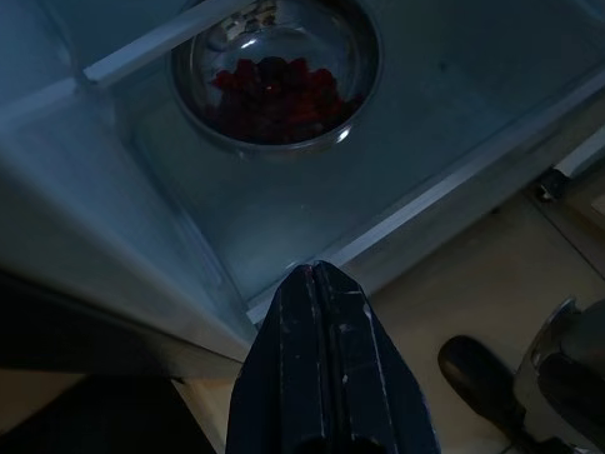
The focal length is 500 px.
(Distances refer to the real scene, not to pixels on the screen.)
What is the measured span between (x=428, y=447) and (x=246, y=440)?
0.024 meters

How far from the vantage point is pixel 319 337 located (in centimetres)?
8.0

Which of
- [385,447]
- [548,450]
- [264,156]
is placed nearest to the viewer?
[385,447]

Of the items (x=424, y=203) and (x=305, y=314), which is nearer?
(x=305, y=314)

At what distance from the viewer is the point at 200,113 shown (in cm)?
41.5

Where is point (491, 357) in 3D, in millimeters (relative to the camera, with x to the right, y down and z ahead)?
(261, 180, 697)

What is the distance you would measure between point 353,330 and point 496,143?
40.5cm

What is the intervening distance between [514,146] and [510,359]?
1.234 feet

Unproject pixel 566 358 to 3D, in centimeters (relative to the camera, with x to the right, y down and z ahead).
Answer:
(19.6, 9.7, 37.5)

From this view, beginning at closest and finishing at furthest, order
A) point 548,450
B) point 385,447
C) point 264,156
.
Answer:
1. point 385,447
2. point 264,156
3. point 548,450

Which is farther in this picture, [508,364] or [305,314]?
[508,364]

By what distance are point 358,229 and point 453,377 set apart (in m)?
0.369

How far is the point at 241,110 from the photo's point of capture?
43.5 cm

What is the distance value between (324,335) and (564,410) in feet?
1.245

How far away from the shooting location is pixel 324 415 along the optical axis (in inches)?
2.66

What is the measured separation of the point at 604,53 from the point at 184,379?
631 millimetres

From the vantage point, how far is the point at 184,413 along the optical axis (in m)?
0.677

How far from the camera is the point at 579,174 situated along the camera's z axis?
69.5 cm

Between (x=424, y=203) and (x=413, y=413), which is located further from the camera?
(x=424, y=203)

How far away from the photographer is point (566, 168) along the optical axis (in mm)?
715

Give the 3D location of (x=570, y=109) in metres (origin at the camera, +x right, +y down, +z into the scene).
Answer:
(0.239, -0.105, 0.455)

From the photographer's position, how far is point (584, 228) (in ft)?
2.462

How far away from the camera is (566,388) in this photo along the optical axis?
368mm
